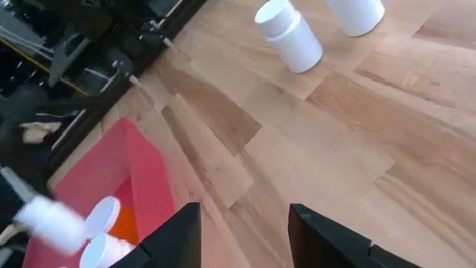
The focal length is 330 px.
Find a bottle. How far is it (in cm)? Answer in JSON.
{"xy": [290, 37], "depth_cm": 32.0}
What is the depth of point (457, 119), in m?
0.212
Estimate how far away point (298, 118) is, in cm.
31.3
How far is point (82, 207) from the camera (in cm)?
48.0
